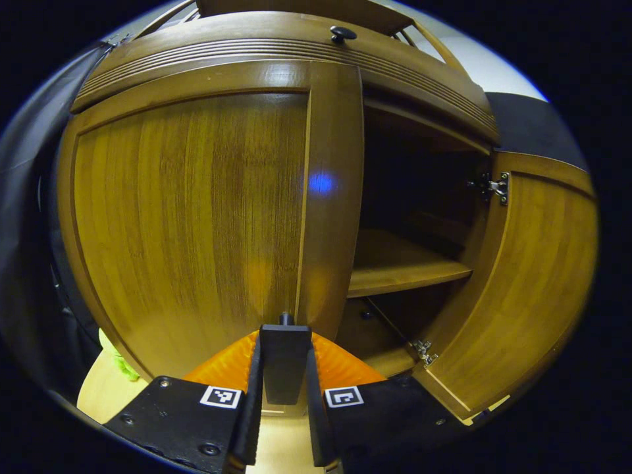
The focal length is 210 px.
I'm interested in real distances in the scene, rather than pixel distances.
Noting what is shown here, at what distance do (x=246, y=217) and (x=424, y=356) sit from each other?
0.44 m

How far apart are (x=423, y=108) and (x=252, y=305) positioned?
0.26m

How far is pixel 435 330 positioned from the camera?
327mm

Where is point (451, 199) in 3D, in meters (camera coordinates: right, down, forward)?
(0.242, -0.074, 0.310)

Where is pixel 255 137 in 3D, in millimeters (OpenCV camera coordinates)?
(-35, -70, 112)

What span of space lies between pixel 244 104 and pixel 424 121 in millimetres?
171

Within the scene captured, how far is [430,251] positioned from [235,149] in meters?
0.36

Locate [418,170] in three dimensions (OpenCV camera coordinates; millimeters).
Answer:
(220, -156, 387)

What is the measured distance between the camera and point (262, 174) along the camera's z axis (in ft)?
0.40

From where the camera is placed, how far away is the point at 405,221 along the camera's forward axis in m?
0.45

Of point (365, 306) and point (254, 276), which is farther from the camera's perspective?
point (365, 306)

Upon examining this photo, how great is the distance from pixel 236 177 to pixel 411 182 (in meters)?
0.40

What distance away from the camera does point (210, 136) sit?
10.6 centimetres

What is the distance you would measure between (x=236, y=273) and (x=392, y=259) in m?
0.23

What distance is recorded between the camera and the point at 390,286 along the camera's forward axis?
0.699 ft

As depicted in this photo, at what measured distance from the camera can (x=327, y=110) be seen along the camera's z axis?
0.11 meters

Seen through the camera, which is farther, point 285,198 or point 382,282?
point 382,282

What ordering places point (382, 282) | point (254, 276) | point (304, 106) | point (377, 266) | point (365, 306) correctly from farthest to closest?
point (365, 306)
point (377, 266)
point (382, 282)
point (254, 276)
point (304, 106)

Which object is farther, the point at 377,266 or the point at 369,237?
the point at 369,237

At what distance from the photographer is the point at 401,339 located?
41.8 centimetres

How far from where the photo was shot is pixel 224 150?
111mm

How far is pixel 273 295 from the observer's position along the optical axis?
5.86 inches

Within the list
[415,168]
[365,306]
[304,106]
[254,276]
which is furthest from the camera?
[365,306]
